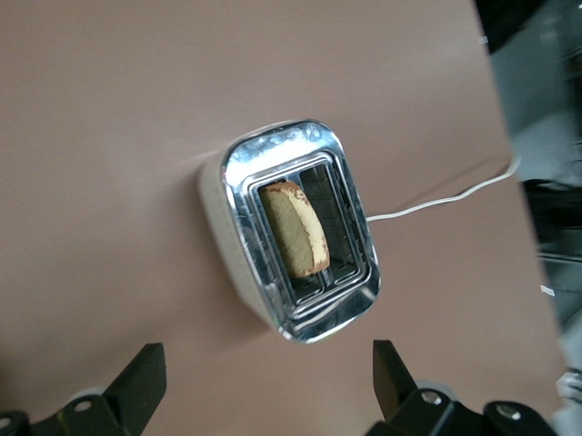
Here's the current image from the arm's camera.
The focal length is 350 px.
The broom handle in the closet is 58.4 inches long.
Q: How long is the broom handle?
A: The broom handle is 58.4 inches long.
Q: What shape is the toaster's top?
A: It is a rectangle with rounded corners.
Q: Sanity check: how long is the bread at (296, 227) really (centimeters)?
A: 10.3 cm, roughly.
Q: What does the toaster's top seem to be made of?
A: It seems to be made of shiny metal.
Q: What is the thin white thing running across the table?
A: It is a power cord.
